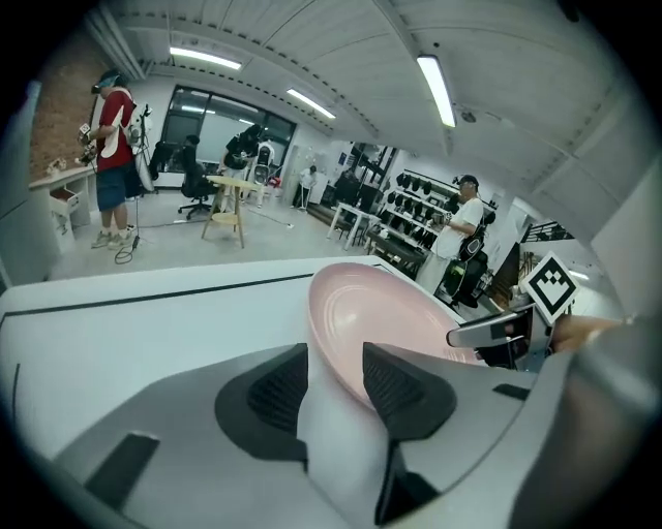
delta depth the spot at (279, 173) vs the spot at (296, 248)? Report lengths in m. Digits only.
Answer:
2.19
Find the real distance, not the image one, between the spot at (279, 173) and the spot at (221, 226). Report lengths in m. Digits only.
Answer:
3.53
For this image, determine the depth of the spot at (246, 186). Report lengths in m. Digits only.
Answer:
1.34
The spot at (454, 234) and the spot at (359, 243): how much farther off is the second one? Report lengths in m. Digits only.
Answer:
2.16
In the actual world, the spot at (296, 248) is how far from the spot at (246, 186)? Report lengths in m. Digits only.
Answer:
1.11
How far is the spot at (276, 186) from where the picture was taken? Report lengths in m. Digits only.
Answer:
4.43
Camera-to-spot at (221, 226) range? Report lengths in m. Digits only.
Answer:
1.94
Measure how far the spot at (276, 186) and the spot at (454, 234) are from each other. Report lengths in m. Digits only.
Answer:
4.83
